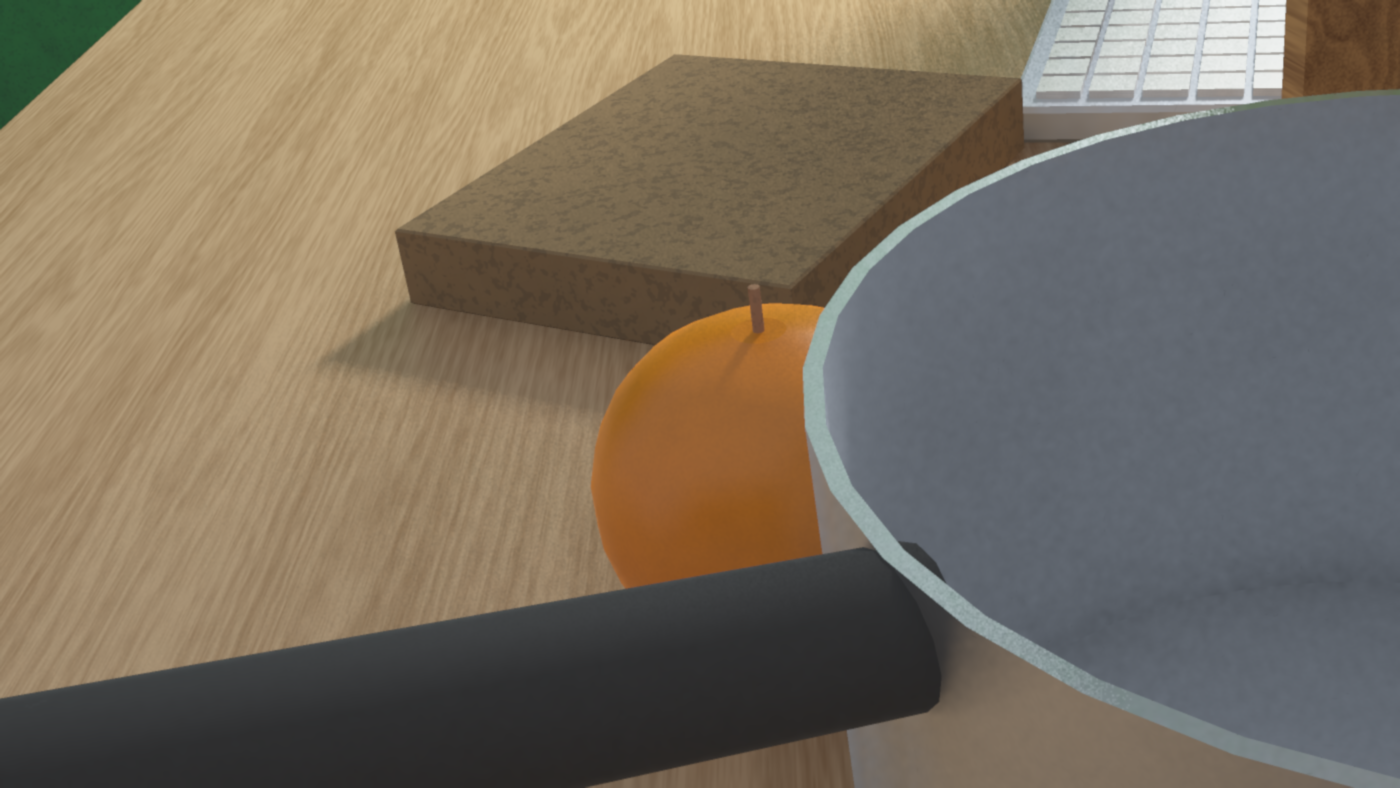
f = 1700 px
[request] Find the depth of the box @ column 708, row 193.
A) 0.264 m
B) 0.127 m
C) 0.061 m
D) 0.550 m
[reply] D)
[request] Give me the range from the camera to pixel column 575, row 593.
A) 0.274 m
B) 0.412 m
[reply] B)
[request] Distance of pixel column 543, row 297 from the lens?
A) 0.263 m
B) 0.536 m
C) 0.184 m
D) 0.375 m
[reply] B)
